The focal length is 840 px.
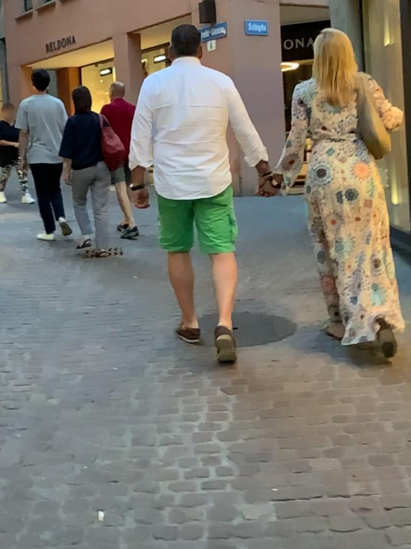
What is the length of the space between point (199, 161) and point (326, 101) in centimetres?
73

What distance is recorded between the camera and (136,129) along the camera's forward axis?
4.55m

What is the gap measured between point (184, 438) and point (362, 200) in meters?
1.60

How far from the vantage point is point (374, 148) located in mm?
4364

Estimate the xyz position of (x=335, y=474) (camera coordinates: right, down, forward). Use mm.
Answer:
(454, 700, 3146)

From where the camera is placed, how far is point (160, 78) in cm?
447

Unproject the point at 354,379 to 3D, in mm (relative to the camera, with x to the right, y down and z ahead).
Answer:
(694, 482, 4110)

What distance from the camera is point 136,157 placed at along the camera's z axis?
4.56 metres

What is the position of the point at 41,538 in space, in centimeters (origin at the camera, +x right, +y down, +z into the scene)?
(-53, 84, 280)

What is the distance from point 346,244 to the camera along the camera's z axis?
4.38 meters

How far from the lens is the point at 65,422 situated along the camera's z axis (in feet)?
12.3

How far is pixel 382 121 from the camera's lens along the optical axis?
433 centimetres

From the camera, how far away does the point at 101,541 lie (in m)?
2.77

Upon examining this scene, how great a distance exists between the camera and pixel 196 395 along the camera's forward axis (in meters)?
4.02
